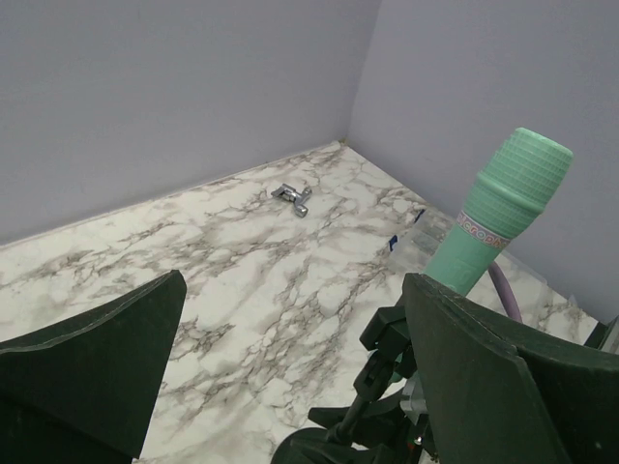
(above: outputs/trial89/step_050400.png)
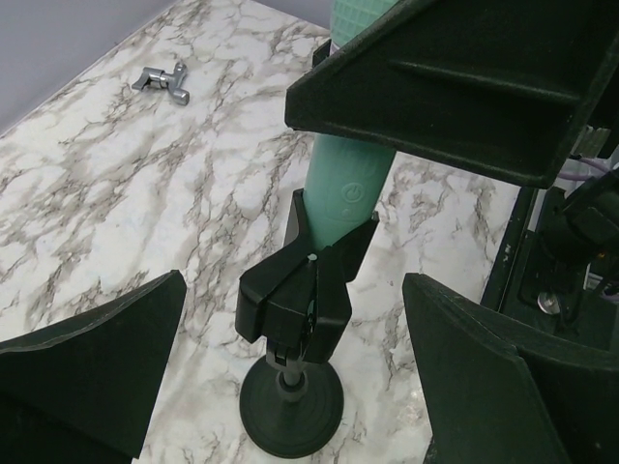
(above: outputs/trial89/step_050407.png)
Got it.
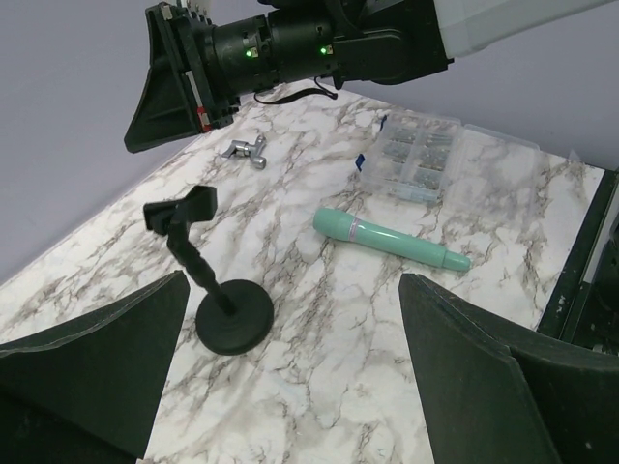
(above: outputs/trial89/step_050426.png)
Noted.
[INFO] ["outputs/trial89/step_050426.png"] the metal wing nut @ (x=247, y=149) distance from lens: 73.5 cm
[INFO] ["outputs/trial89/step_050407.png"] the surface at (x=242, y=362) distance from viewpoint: 41.9 cm
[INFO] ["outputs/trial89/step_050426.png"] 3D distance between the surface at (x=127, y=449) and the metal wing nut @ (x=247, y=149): 67.8 cm
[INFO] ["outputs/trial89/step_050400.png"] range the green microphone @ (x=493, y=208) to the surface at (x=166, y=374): 45.0 cm
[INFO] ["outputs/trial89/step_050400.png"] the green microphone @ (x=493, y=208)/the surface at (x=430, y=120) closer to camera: the green microphone @ (x=493, y=208)
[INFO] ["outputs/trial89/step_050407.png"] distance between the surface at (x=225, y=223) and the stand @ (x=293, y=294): 38.4 cm
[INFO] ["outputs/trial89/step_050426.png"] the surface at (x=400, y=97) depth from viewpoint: 81.8 cm
